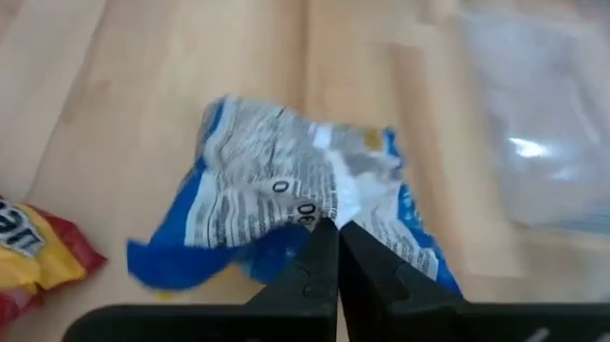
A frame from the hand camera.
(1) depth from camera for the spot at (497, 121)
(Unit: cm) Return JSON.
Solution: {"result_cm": 25.7}
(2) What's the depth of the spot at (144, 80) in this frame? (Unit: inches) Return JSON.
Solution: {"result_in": 8.4}
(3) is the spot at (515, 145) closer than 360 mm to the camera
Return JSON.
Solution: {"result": true}
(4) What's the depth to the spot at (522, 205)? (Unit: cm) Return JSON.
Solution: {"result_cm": 22.7}
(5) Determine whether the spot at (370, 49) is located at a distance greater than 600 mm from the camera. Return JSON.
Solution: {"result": false}
